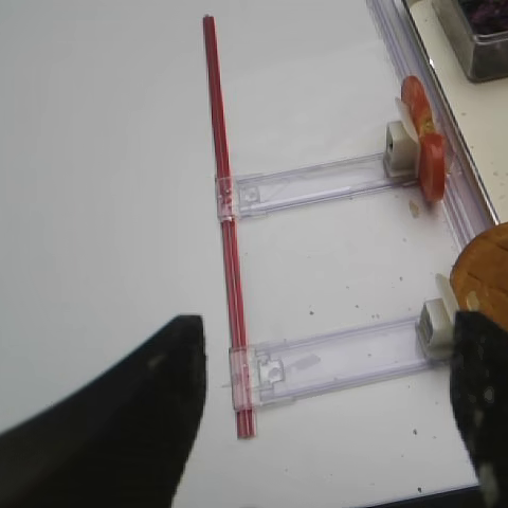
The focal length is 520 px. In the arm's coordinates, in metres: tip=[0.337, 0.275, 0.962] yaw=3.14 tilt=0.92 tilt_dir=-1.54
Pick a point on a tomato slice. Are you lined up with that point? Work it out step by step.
Tomato slice: pixel (431, 158)
Going straight down, the gripper lands at: (341, 464)
Gap right in the picture ≈ 0.065 m
Gap up in the picture ≈ 0.176 m
Picture right, in the arm's axes = (cos(yaw), sin(yaw)) = (cos(3.14), sin(3.14)) = (-1.000, 0.002)
Picture up, in the arm's axes = (-sin(yaw), cos(yaw)) = (-0.002, -1.000)
Move = gap right × picture right + gap up × picture up = 0.065 × (-1.000, 0.002) + 0.176 × (-0.002, -1.000) = (-0.065, -0.176) m
Goal = tip + move = (0.337, 0.275) + (-0.065, -0.176) = (0.272, 0.099) m
Length of the move = √((-0.065)² + (-0.176)²) = 0.188 m
Lined up (within 0.02 m)? 0.188 ≥ 0.02, so no
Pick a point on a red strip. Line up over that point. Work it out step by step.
Red strip: pixel (233, 277)
Going straight down, the gripper lands at: (341, 464)
Gap right in the picture ≈ -0.073 m
Gap up in the picture ≈ 0.121 m
Picture right, in the arm's axes = (cos(yaw), sin(yaw)) = (cos(3.14), sin(3.14)) = (-1.000, 0.002)
Picture up, in the arm's axes = (-sin(yaw), cos(yaw)) = (-0.002, -1.000)
Move = gap right × picture right + gap up × picture up = -0.073 × (-1.000, 0.002) + 0.121 × (-0.002, -1.000) = (0.073, -0.121) m
Goal = tip + move = (0.337, 0.275) + (0.073, -0.121) = (0.410, 0.154) m
Length of the move = √(0.073² + (-0.121)²) = 0.141 m
Lined up before moving (within 0.02 m)? 0.141 ≥ 0.02, so no
